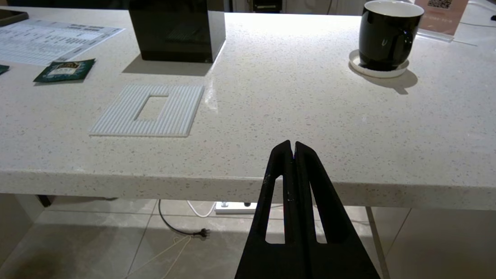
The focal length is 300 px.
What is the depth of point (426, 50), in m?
0.60
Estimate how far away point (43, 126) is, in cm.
39.1
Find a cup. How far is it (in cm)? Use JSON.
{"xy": [391, 16], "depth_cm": 44.3}
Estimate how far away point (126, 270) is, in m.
1.16
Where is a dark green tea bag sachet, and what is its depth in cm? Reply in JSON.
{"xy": [68, 71], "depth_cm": 49.6}
